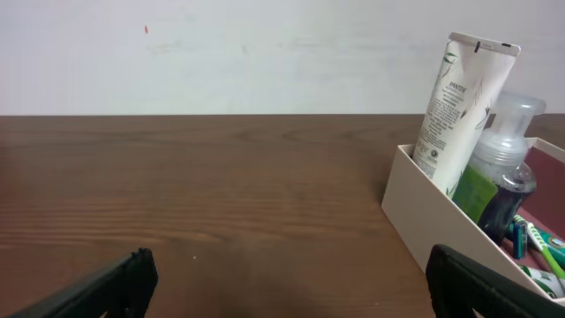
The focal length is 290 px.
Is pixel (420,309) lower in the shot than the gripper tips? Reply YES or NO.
YES
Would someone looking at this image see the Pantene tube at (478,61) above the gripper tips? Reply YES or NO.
YES
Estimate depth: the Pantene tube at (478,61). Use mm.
237 mm
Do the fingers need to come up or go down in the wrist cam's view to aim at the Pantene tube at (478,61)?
up
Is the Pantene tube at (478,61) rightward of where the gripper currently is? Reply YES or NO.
YES
